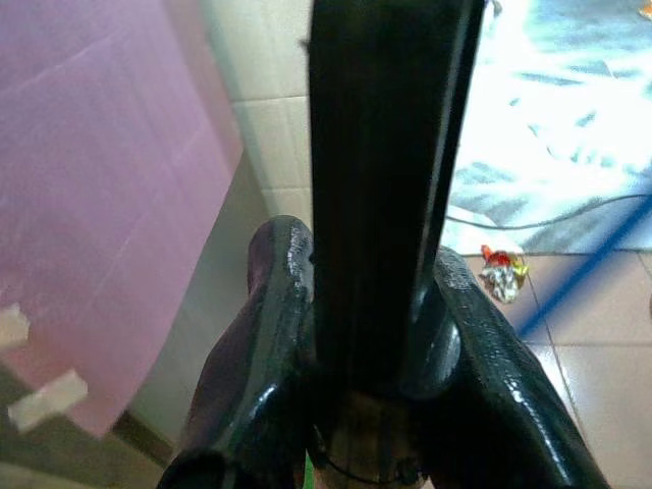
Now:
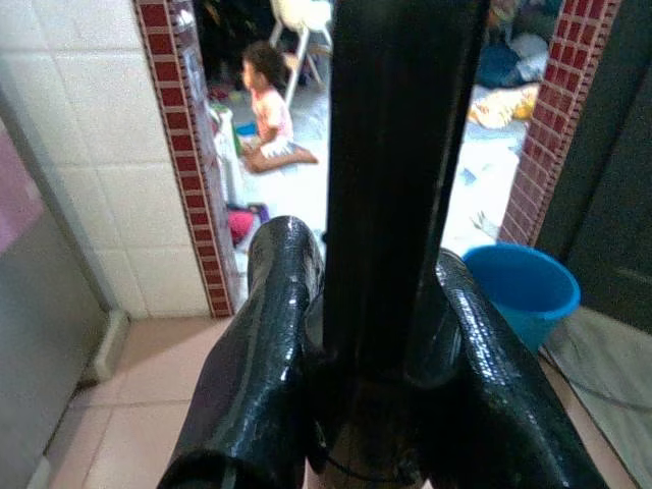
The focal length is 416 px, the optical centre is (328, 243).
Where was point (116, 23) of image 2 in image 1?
out of view
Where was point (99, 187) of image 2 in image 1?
[287, 121]
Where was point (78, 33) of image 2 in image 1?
out of view
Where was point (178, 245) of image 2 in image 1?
hidden
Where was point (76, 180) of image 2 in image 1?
[264, 114]
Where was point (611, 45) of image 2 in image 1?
out of view
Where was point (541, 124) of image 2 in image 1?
out of view
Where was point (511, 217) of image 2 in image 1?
out of view
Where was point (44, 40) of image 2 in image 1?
out of view
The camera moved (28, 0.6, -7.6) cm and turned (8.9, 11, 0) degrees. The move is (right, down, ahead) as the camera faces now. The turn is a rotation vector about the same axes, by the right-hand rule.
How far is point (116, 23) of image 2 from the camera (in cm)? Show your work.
In image 1: out of view, so can't triangulate
Depth by eye ≈ 78.2 cm
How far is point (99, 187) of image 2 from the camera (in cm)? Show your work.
In image 1: (287, 121)
Lens distortion: small
With the camera's turn undone = (287, 121) rotated by (-8.9, -11, 0) degrees = (206, 186)
Parallax in x = 206 − 99 = 107 px
Pixels from centre = 206 − 328 = -122 px
Depth = (focal length × move right − pixels from centre × move ahead) ÷ parallax = (416 × 28 − (-122) × (-7.6)) ÷ 107 = (11648 − 927.2) ÷ 107 = 10720.8 ÷ 107 = 100.2 cm
